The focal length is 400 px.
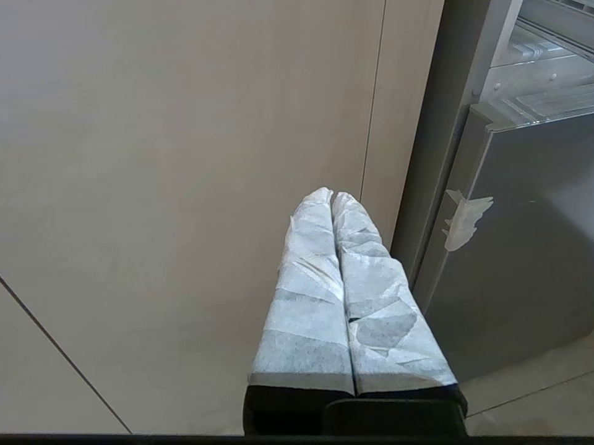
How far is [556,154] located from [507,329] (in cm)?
49.4

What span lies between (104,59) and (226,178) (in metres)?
0.167

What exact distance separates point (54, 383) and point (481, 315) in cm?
72.6

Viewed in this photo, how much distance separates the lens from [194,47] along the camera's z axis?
0.352 metres

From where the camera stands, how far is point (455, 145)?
1.633ft

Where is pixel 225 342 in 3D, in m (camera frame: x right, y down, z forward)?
(-0.120, 0.202, 0.682)

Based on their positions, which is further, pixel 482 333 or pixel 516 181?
pixel 482 333

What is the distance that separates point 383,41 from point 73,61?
28.2 centimetres

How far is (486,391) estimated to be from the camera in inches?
39.86

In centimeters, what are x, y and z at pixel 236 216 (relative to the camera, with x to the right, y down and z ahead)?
(-7.4, -0.8, 49.7)

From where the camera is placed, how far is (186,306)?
0.587 meters

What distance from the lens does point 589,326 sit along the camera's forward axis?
102.9 cm

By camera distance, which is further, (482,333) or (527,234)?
(482,333)

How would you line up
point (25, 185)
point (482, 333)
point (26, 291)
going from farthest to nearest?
point (482, 333), point (26, 291), point (25, 185)

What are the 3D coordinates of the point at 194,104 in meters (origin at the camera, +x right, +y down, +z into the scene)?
(-0.097, -0.113, 0.386)

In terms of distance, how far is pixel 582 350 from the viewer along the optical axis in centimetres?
109.8

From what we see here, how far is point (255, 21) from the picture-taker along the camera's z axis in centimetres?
35.3

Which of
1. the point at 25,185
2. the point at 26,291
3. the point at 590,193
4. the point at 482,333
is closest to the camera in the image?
the point at 25,185

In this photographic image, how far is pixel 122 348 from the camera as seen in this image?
0.608 m

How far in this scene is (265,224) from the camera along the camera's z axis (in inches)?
20.58

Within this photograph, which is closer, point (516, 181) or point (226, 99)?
point (226, 99)

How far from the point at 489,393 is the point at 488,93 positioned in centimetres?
83.3

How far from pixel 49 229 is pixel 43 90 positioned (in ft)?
0.516
